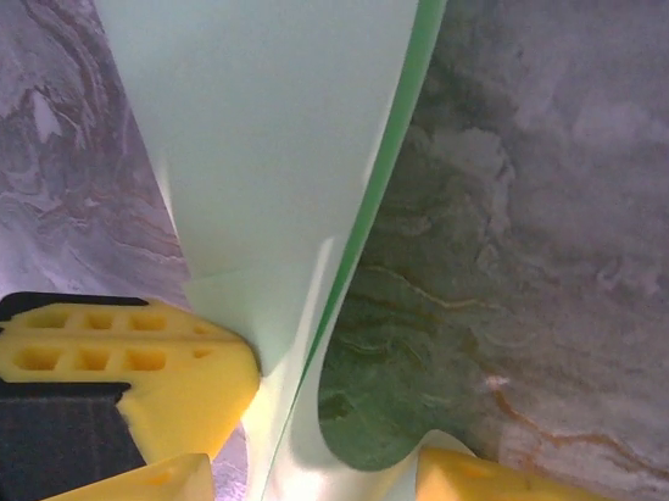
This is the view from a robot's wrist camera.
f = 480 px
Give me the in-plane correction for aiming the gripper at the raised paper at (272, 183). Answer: 0.4 inches to the left, 1.9 inches up
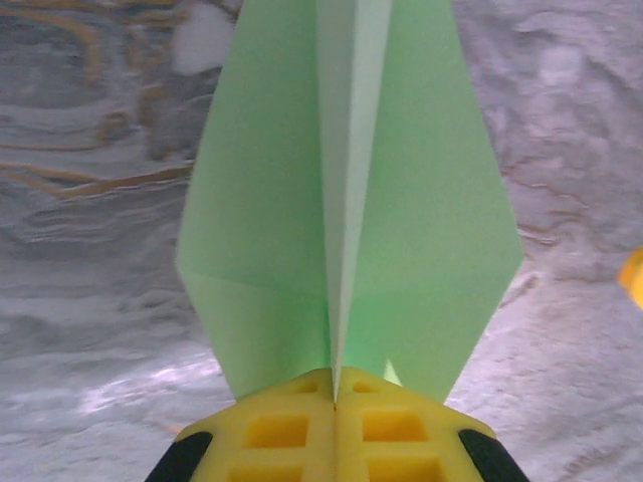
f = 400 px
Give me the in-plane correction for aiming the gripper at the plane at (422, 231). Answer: 0.9 inches to the right, 1.3 inches up
